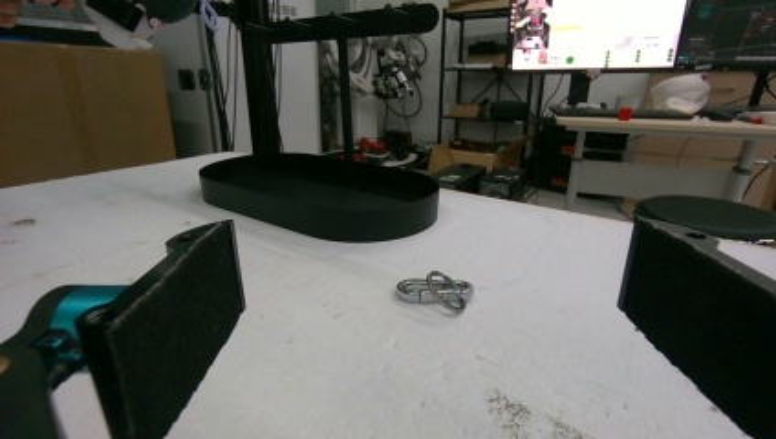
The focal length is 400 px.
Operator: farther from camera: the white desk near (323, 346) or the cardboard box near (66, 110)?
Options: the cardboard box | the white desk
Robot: the cardboard box
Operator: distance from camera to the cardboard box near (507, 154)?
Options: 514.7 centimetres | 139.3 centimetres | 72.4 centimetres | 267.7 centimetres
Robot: 267.7 centimetres
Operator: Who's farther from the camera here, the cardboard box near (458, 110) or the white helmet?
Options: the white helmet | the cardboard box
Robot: the cardboard box
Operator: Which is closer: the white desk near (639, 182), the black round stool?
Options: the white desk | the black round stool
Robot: the black round stool
